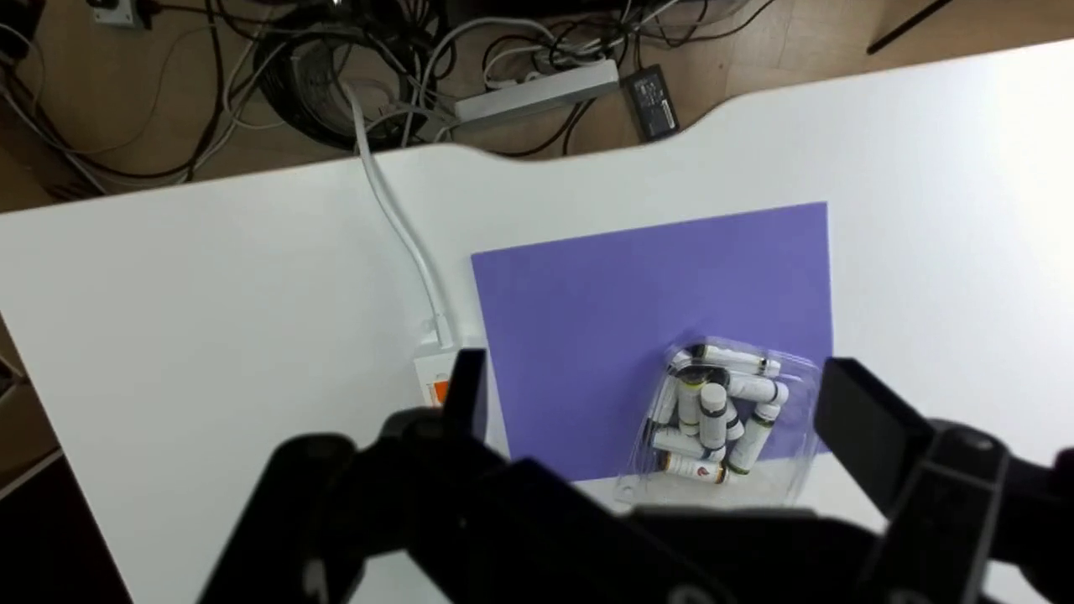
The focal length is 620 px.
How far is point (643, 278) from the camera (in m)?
0.58
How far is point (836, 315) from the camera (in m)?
0.58
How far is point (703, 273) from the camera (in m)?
0.57
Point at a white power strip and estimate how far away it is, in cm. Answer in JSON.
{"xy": [580, 85], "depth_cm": 114.6}
